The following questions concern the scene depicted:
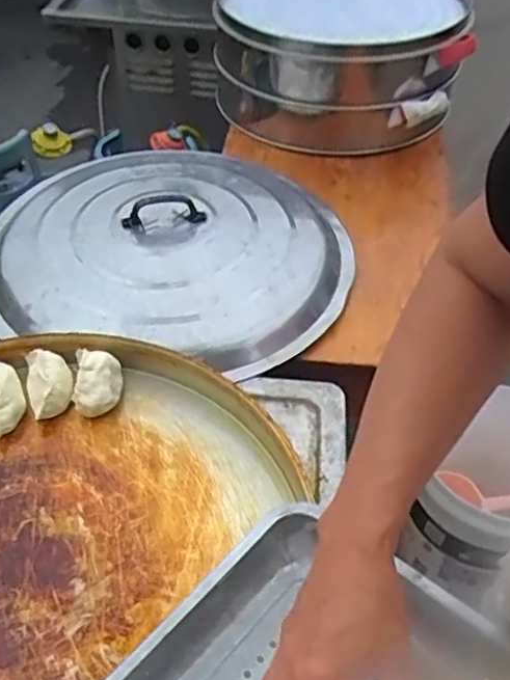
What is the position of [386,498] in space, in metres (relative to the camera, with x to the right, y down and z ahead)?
(0.084, 0.101, 0.405)

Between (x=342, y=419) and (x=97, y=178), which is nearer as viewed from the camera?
(x=342, y=419)

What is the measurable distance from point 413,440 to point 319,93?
37.52 inches

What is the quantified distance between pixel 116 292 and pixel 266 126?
611 mm

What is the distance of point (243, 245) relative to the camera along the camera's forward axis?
0.946 m

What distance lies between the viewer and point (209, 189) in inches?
40.10

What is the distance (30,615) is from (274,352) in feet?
1.449

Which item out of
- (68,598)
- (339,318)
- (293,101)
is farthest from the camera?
(293,101)

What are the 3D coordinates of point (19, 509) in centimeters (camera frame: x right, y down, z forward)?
(-24.6, 17.6, 65.3)

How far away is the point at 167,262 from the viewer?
0.909 m

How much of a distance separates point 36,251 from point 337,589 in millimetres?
734

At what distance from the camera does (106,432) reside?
726 mm

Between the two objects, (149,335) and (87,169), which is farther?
(87,169)

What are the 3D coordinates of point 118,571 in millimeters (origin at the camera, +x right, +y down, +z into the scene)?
(-132, 225, 606)

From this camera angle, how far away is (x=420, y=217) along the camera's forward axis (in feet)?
3.702

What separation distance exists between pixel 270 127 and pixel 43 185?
486mm

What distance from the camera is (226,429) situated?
29.15 inches

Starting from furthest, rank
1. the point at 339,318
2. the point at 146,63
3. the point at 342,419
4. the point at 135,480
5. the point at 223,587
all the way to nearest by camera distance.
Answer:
the point at 146,63 > the point at 339,318 > the point at 342,419 > the point at 135,480 > the point at 223,587

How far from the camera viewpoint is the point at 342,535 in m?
0.403

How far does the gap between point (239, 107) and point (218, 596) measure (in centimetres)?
106.6

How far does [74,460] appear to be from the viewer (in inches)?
27.42

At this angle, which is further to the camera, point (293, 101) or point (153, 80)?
point (153, 80)

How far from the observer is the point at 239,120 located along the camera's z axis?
1.334m
